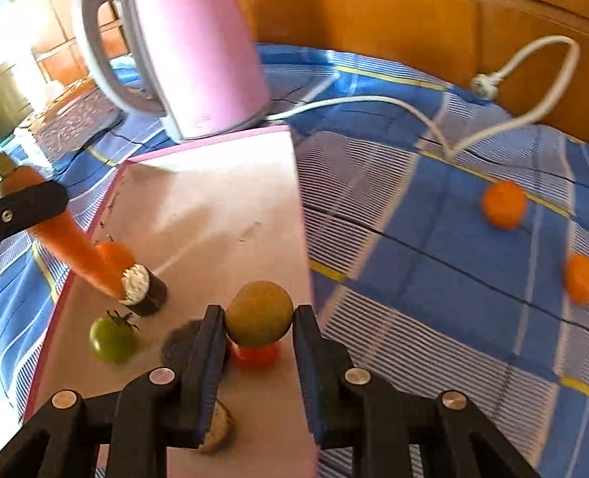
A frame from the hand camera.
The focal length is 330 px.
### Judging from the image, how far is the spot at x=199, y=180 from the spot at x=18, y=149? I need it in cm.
About 63.8 centimeters apart.

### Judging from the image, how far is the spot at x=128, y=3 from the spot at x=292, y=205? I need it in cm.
About 26.2 centimeters apart.

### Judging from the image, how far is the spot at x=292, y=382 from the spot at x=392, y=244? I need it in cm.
About 12.3 centimeters apart.

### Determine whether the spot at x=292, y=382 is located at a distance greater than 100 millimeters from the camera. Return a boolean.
true

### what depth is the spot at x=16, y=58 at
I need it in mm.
Maybe 2265 millimeters.

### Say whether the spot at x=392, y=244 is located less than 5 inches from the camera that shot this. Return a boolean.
false

